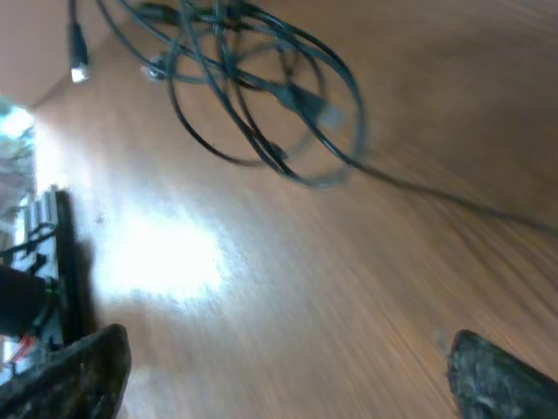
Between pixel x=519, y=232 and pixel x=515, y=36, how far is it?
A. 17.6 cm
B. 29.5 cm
A
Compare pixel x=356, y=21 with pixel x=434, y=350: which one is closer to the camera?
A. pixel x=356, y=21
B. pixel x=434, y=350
B
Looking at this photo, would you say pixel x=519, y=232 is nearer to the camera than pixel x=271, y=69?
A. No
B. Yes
B
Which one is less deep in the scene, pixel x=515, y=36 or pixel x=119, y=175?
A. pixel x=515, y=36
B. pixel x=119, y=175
A
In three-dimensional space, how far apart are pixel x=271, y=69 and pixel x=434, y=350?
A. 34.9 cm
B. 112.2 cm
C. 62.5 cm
A
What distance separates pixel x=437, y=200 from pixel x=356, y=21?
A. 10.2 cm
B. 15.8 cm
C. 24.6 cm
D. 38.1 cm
C
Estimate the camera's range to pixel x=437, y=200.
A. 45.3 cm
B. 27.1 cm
B
